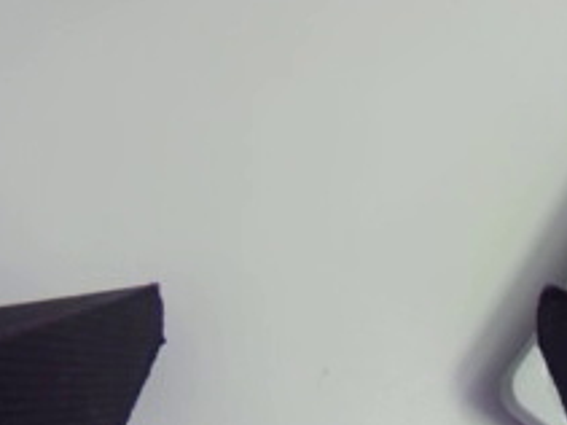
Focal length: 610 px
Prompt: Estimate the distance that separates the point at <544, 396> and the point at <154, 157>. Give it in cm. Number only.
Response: 21

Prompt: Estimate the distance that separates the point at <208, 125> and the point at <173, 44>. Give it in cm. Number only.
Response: 6

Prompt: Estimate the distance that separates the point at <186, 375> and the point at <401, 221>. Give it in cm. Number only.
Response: 13

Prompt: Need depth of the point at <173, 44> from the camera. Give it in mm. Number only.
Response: 333

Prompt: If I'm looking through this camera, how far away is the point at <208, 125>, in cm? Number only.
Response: 31

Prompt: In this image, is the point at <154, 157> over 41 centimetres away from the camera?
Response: no

